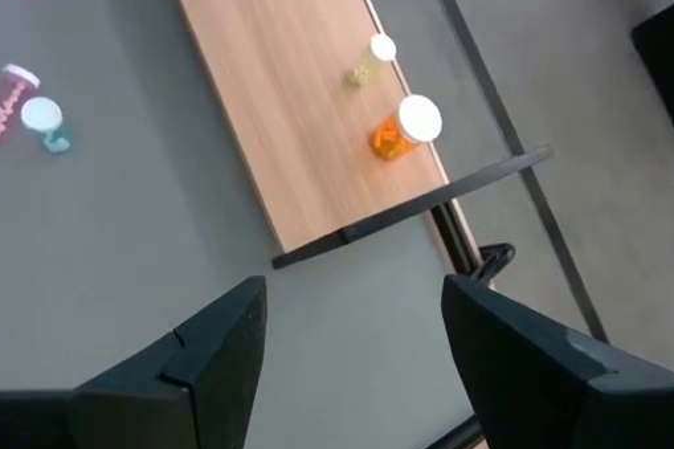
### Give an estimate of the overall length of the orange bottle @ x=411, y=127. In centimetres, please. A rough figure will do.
It comes to about 7cm.

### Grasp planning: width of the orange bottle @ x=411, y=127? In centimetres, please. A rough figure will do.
roughly 4cm

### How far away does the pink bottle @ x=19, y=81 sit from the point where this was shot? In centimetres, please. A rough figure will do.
Maybe 37cm.

